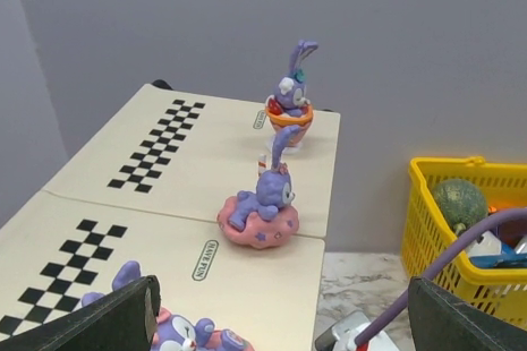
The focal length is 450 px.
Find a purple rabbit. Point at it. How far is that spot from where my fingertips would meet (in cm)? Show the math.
Where the fingertips would meet: at (282, 287), depth ≈ 14.9 cm
Purple rabbit: at (273, 195), depth ≈ 32.8 cm
Ahead = object depth − fingertip depth = 32.8 − 14.9 = 17.9 cm
Right of the fingertips ≈ -1.4 cm
Down from the fingertips ≈ -4.6 cm
Distance = √(ahead² + right² + down²) = √(17.9² + (-1.4)² + (-4.6)²) = 18.5 cm
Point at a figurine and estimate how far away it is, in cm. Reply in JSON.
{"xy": [289, 108], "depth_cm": 43.7}
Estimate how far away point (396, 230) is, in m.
0.98
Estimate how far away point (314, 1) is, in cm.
66.5
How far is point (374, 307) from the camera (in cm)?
88.0
